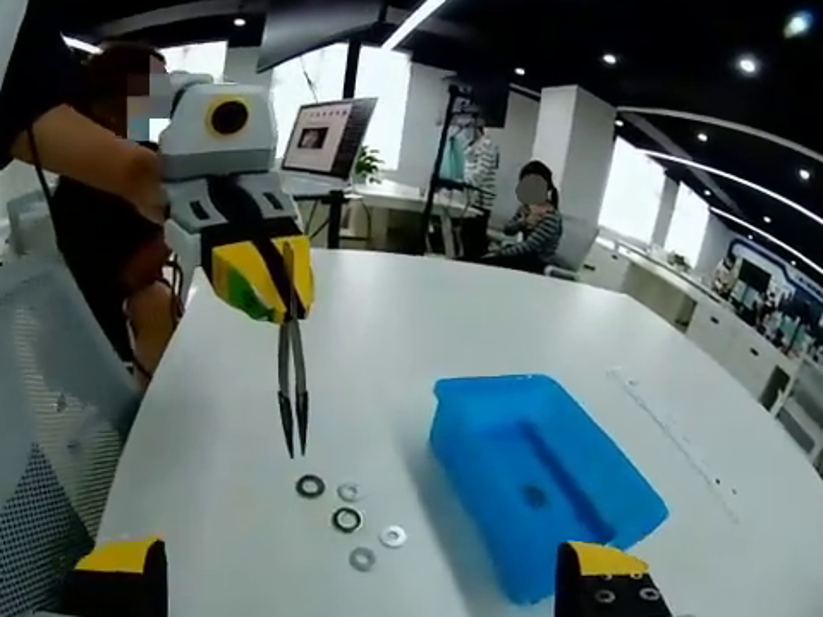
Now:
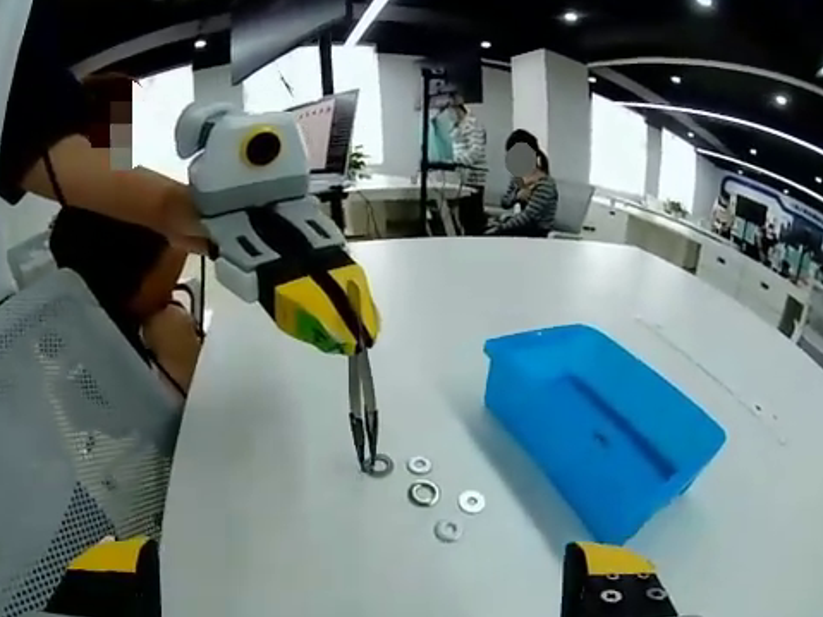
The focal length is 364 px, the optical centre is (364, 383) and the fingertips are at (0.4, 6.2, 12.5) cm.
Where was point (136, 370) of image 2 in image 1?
[102, 351]
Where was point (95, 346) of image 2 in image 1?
[68, 323]
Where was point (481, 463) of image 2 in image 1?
[411, 500]
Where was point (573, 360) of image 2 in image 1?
[527, 409]
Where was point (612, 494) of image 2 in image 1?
[539, 551]
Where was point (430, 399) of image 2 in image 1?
[376, 427]
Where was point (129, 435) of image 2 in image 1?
[90, 410]
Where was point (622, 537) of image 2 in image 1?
[536, 597]
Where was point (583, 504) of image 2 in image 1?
[505, 557]
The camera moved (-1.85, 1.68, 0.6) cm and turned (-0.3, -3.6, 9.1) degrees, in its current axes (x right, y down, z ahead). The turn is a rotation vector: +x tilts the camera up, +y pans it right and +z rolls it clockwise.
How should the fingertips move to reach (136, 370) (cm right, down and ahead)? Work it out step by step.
Match in image 1: (102, 351)
Lens distortion: too large to triangulate
Depth by eye ~ 25.3 cm
Right of the camera ~ -18.5 cm
Down from the camera ~ -1.1 cm
From the fingertips = (right, down, depth) - fingertips = (-18.5, -1.1, 25.3) - (0.4, 6.2, 12.5) = (-18.9, -7.3, 12.8) cm
Between the fingers? no
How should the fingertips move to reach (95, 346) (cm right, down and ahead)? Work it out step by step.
Match in image 1: (68, 323)
Lens distortion: too large to triangulate
Depth by eye ~ 22.1 cm
Right of the camera ~ -20.5 cm
Down from the camera ~ -2.9 cm
From the fingertips = (right, down, depth) - fingertips = (-20.5, -2.9, 22.1) - (0.4, 6.2, 12.5) = (-20.9, -9.1, 9.6) cm
Between the fingers? no
